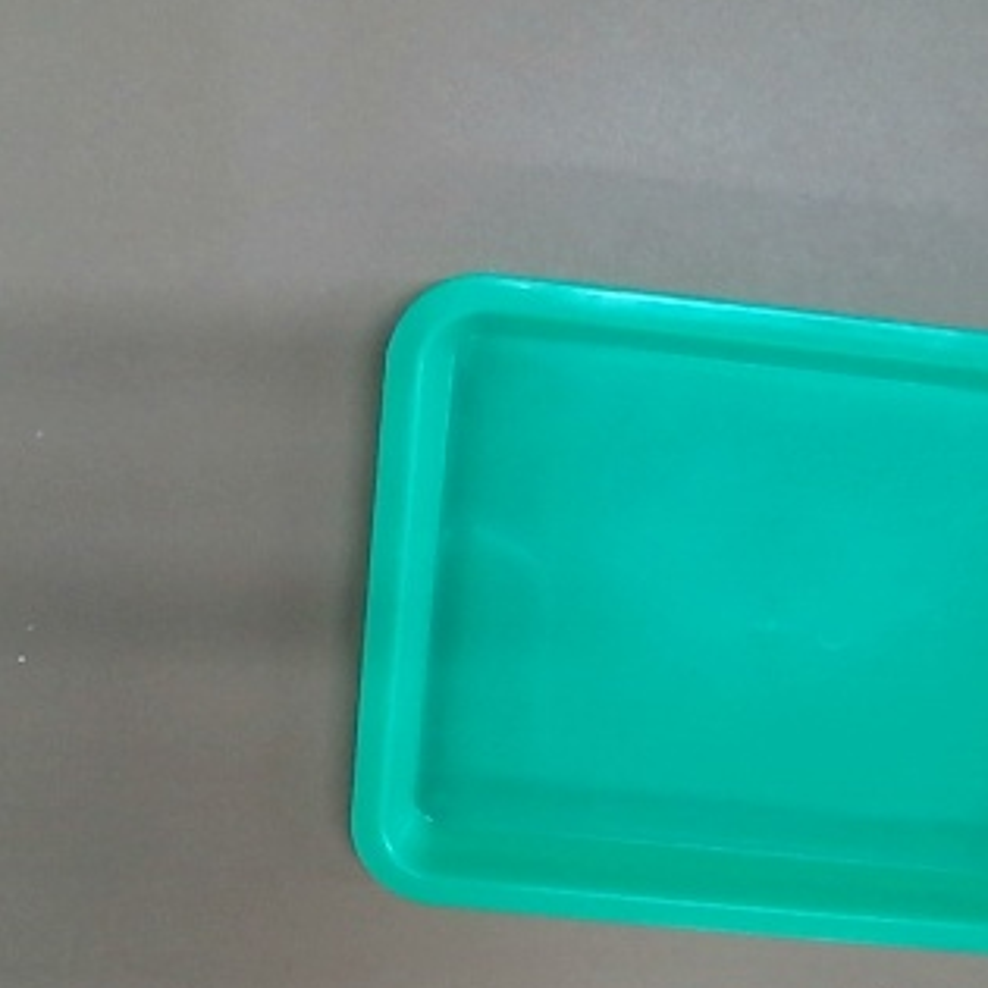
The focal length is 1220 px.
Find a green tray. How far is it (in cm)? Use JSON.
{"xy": [779, 619], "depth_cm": 51.6}
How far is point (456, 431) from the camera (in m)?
0.492
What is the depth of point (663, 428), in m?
0.493
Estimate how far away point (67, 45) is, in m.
0.449
